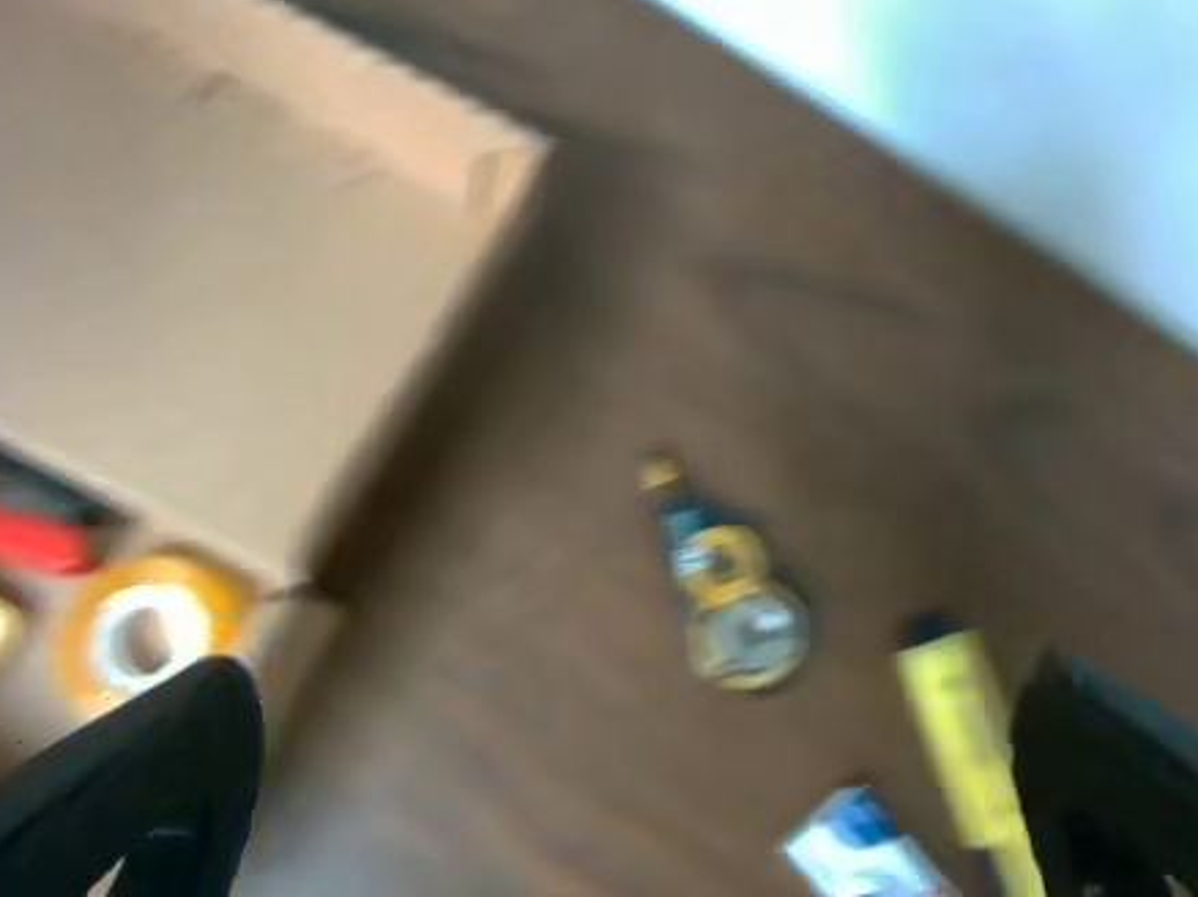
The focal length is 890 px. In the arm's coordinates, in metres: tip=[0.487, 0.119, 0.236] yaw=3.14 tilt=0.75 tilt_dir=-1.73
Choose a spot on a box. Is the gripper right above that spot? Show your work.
Box: pixel (118, 324)
Going straight down, the gripper lands at: (531, 696)
Error right in the image ≈ -0.123 m
Error up in the image ≈ 0.099 m
Image right, in the arm's axes = (cos(yaw), sin(yaw)) = (cos(3.14), sin(3.14)) = (-1.000, 0.002)
Image up, in the arm's axes = (-sin(yaw), cos(yaw)) = (-0.002, -1.000)
Move = error right × image right + error up × image up = -0.123 × (-1.000, 0.002) + 0.099 × (-0.002, -1.000) = (0.123, -0.099) m
Target = tip + move = (0.487, 0.119) + (0.123, -0.099) = (0.610, 0.020) m
Distance to move = √(0.123² + (-0.099)²) = 0.158 m
Lined up (within 0.02 m)? 0.158 ≥ 0.02, so no
